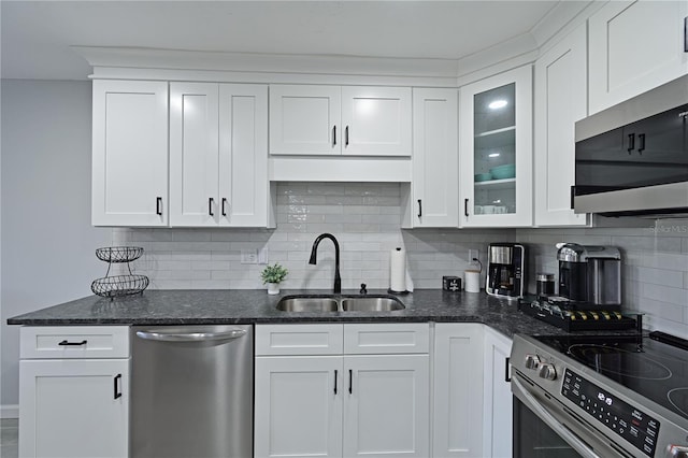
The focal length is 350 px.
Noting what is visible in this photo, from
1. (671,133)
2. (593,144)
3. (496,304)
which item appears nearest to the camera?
(671,133)

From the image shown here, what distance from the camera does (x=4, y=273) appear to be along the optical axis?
2.56m

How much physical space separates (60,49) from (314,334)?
229 cm

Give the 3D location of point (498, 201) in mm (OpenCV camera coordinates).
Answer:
(922, -164, 2109)

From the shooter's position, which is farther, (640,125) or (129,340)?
(129,340)

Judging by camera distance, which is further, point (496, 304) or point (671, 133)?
point (496, 304)

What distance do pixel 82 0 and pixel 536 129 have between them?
236cm

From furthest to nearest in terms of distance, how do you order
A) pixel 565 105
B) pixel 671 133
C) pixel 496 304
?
pixel 496 304
pixel 565 105
pixel 671 133

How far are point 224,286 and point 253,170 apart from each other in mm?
879

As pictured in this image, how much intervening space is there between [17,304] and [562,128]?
3683 mm

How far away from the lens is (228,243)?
252cm

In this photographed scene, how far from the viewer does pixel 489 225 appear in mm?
2145

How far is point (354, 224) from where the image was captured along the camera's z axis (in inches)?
101

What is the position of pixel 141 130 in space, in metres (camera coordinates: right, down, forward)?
(-1.25, -0.60, 2.17)

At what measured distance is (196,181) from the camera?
2.20 m

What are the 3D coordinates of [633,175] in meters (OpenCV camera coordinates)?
(0.98, -0.18, 1.19)

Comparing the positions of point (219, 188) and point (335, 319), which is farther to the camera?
point (219, 188)

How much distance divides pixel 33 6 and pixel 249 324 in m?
1.90

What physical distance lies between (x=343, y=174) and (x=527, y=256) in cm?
133

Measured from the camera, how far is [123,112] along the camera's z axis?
2.16 meters

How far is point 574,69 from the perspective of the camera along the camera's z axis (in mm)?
1606

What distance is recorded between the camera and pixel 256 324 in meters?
1.80

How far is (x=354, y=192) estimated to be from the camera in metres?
2.57
